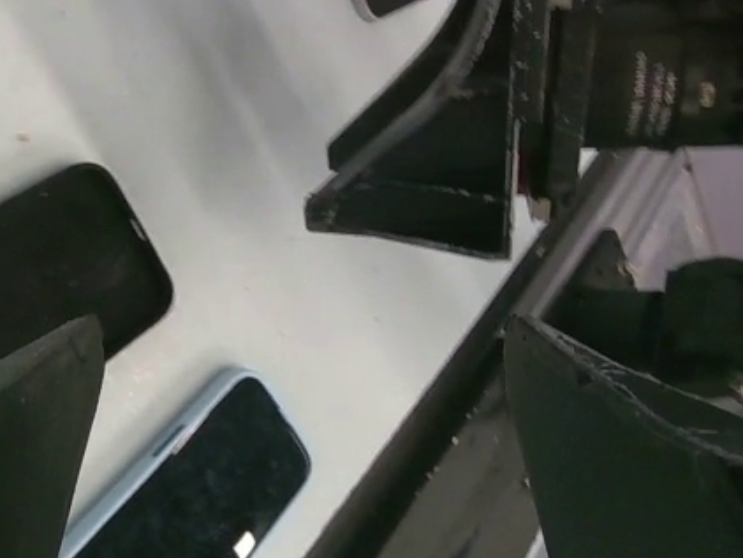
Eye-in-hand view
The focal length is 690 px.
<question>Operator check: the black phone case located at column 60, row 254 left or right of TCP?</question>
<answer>left</answer>
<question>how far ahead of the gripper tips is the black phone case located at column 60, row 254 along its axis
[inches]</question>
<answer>3.6in</answer>
